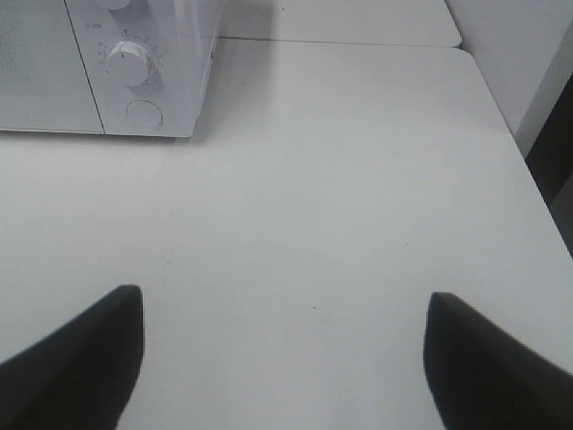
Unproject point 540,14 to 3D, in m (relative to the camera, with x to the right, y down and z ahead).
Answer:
(0.262, -0.206, 0.494)

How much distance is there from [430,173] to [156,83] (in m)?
0.28

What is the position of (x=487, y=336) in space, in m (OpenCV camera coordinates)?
(0.040, 0.024, 0.097)

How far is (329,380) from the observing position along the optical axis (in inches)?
13.60

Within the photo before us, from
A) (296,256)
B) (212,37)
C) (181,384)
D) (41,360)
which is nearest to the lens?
(41,360)

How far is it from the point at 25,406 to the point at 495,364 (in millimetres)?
77

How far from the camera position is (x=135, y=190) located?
1.515 ft

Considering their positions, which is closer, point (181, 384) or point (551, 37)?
point (181, 384)

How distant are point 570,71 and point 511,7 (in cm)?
12.0

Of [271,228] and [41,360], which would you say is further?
[271,228]

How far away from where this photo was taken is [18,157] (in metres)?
0.49

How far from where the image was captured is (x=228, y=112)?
54.8cm

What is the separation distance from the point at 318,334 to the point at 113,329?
285 mm

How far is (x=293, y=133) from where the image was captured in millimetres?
528

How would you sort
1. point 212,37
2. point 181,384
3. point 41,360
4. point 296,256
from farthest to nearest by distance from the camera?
point 212,37, point 296,256, point 181,384, point 41,360

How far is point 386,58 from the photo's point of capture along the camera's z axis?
2.083 feet

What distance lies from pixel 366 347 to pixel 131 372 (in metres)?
0.28

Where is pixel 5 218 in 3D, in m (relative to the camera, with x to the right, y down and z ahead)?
(-0.249, 0.003, 0.434)

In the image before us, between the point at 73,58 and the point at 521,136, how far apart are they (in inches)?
18.63

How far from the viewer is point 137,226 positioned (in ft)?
1.42

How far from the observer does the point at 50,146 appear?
49.8cm

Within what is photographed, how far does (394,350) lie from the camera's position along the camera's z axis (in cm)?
36.2

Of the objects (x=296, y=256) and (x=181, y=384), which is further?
(x=296, y=256)
